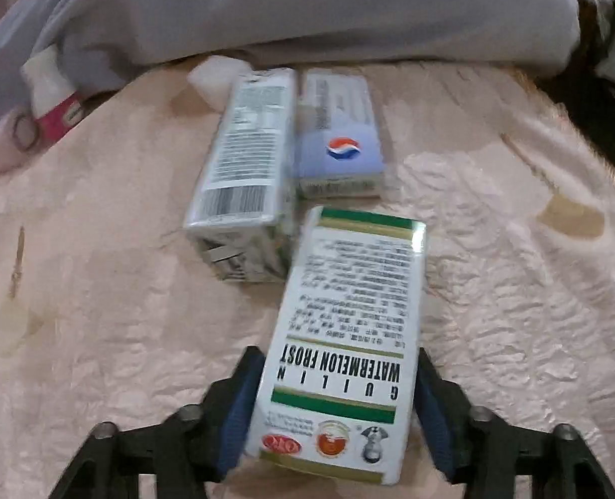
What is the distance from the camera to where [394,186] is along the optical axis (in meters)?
0.167

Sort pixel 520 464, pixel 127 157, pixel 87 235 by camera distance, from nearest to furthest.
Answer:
pixel 520 464
pixel 87 235
pixel 127 157

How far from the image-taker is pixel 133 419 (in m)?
0.105

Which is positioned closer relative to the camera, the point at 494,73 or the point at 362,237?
the point at 362,237

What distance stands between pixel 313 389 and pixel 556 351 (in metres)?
0.118

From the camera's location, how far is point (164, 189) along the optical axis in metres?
0.179

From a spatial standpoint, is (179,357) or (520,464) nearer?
(520,464)

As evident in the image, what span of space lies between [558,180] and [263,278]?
20.8 centimetres

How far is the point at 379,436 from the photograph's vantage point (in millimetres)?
75

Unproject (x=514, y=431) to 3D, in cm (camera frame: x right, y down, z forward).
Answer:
(5.3, 4.7, 5.6)

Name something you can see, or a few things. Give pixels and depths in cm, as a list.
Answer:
- Watermelon Frost box (350, 334): 9.6 cm
- pink bedspread (540, 330): 11.3 cm

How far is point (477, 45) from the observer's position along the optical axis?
0.186 m

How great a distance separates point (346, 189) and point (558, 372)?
0.141 meters

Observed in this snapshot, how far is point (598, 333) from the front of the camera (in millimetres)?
103

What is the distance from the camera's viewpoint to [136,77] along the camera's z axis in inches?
9.01

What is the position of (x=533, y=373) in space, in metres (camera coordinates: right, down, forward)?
(0.100, 0.053, 0.102)

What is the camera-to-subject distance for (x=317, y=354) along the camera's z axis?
92 millimetres

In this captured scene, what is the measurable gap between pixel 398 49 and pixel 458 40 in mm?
50
